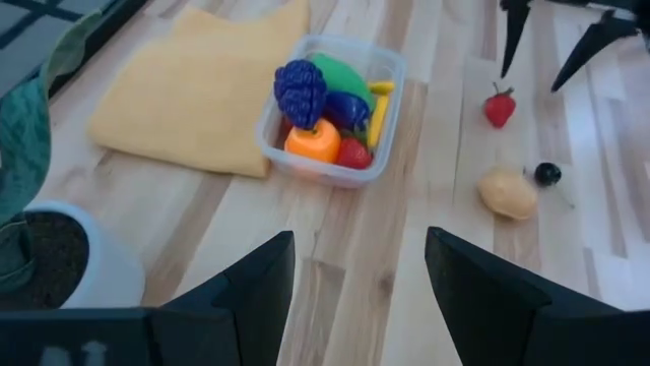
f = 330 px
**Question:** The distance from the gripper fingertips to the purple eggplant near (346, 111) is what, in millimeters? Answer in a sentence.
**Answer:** Measured at the fingertips, my distance to the purple eggplant near (346, 111) is 227 mm.

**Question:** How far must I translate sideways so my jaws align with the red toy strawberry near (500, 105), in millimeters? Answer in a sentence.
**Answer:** The left-right offset of the red toy strawberry near (500, 105) with respect to the end effector is 188 mm right.

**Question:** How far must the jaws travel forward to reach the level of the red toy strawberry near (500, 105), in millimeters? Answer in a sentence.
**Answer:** The axial distance from the jaws to the red toy strawberry near (500, 105) is 293 mm.

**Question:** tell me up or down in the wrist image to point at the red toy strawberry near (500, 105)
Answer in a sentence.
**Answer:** From the wrist cam's viewpoint, getting the tool on the red toy strawberry near (500, 105) means going up.

